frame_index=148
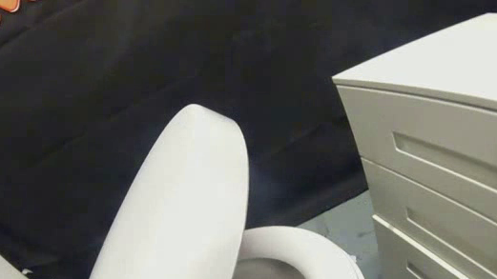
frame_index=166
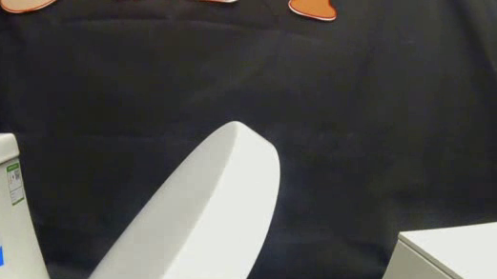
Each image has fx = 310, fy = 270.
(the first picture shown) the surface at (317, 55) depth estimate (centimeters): 110.1
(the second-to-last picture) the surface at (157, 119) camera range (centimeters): 99.6
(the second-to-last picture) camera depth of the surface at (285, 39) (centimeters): 104.8
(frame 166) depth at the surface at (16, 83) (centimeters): 89.4
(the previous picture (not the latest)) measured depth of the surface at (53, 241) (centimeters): 98.4
